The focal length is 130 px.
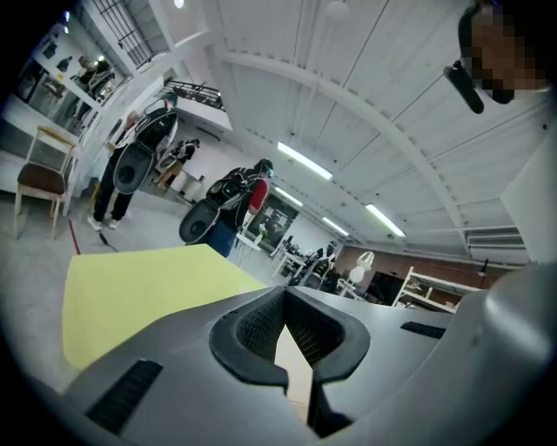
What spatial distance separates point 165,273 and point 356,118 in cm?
234.7

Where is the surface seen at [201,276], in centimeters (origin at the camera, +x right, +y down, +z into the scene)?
(-28.9, 19.6, 40.3)

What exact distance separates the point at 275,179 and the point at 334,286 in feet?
14.494

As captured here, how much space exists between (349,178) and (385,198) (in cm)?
89.9

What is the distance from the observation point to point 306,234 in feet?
17.417

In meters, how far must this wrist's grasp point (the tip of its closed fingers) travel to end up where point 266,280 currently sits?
3.105

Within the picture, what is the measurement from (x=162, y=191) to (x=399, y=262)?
21.817ft

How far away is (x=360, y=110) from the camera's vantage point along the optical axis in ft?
3.663

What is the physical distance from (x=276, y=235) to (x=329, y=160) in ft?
11.561

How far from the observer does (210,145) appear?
394.2 cm

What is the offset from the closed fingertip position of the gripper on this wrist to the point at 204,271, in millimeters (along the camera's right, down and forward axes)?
(-310, 138, 333)

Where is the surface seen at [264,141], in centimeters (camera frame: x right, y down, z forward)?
(-50.8, -214.2, 320.0)

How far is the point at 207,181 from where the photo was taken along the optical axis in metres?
4.003

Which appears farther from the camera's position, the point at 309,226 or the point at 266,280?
the point at 309,226

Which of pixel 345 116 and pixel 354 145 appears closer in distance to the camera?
pixel 345 116

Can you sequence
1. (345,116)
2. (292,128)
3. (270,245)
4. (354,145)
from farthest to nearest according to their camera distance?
(270,245)
(292,128)
(354,145)
(345,116)

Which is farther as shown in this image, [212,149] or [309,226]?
[309,226]

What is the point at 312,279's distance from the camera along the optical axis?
8.336 feet

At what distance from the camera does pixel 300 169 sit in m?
3.544

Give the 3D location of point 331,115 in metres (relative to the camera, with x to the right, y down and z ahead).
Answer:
(0.718, -1.586, 1.593)

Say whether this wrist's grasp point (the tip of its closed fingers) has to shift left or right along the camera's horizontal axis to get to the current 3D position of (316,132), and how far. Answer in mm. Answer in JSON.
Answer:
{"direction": "right", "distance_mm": 589}

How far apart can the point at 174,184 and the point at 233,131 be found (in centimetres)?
261.9

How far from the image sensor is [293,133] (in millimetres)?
2399

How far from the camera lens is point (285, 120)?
2.172m

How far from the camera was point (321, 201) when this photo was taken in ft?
15.180

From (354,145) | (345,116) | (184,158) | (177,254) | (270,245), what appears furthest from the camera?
(270,245)

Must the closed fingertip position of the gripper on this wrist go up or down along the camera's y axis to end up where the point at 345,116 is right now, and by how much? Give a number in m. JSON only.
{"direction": "up", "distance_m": 1.542}
